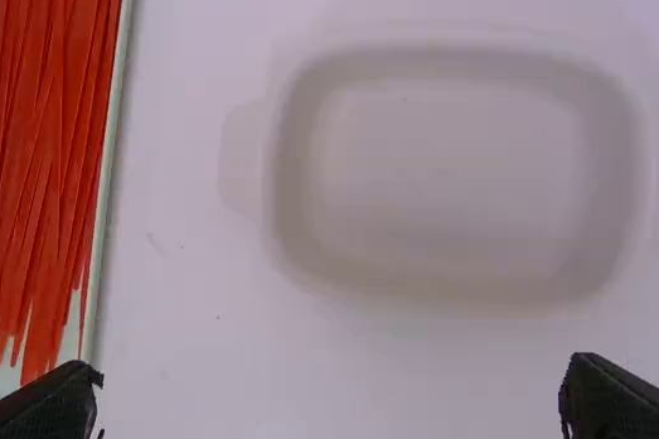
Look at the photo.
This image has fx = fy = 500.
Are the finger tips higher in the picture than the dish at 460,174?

No.

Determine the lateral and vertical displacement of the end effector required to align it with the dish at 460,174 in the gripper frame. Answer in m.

The sideways and vertical offset from the gripper's axis to the dish at 460,174 is 0.074 metres to the right and 0.036 metres down.

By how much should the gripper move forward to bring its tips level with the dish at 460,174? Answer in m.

Depth-wise, along the approach, the dish at 460,174 lies in front of the fingers by 0.193 metres.

